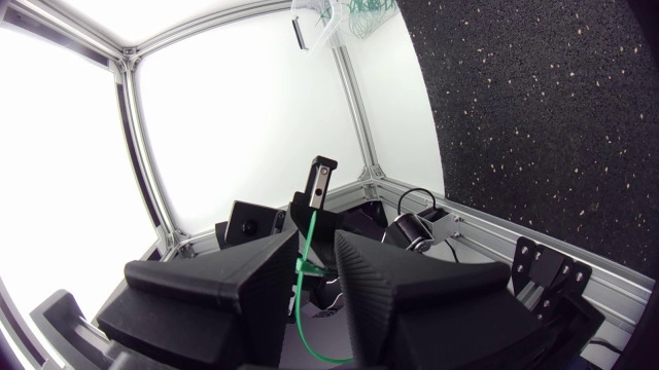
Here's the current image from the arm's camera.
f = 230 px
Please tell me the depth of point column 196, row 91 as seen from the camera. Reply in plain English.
Point column 196, row 91 sits 66.9 centimeters from the camera.
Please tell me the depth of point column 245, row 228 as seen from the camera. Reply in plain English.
Point column 245, row 228 sits 21.3 centimeters from the camera.
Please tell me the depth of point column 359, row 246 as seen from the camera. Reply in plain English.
Point column 359, row 246 sits 7.8 centimeters from the camera.
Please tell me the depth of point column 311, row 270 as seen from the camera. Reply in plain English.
Point column 311, row 270 sits 12.1 centimeters from the camera.
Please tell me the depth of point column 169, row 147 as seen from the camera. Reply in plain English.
Point column 169, row 147 sits 67.3 centimeters from the camera.
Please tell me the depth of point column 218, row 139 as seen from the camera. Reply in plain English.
Point column 218, row 139 sits 71.3 centimeters from the camera.
